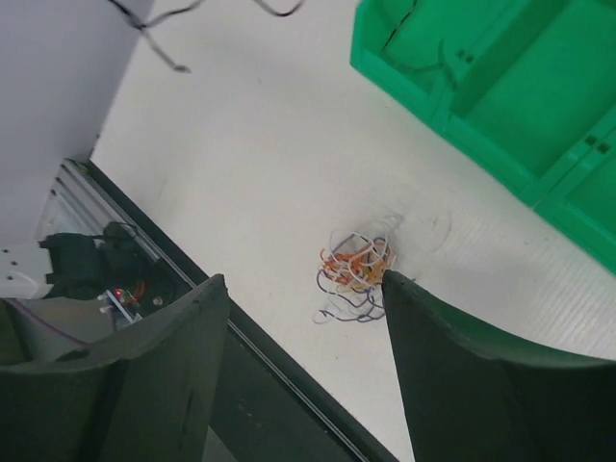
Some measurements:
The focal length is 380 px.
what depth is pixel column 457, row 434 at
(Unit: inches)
around 3.1in

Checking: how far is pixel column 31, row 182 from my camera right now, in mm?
around 722mm

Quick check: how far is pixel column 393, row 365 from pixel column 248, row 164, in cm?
around 31.4cm

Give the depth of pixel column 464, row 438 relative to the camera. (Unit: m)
around 0.075m

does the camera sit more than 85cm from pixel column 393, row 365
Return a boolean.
false

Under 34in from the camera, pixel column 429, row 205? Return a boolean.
true

